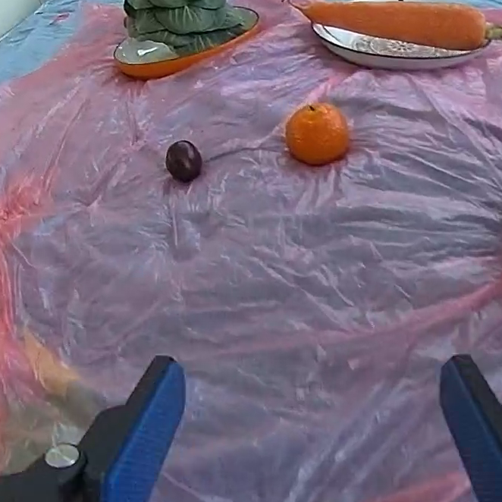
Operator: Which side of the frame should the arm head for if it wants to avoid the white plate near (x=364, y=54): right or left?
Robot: left
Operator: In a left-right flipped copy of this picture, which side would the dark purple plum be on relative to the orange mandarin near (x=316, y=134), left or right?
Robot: right
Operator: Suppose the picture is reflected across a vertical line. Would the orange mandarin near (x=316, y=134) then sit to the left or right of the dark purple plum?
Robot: left
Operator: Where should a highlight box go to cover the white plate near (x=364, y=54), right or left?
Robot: right
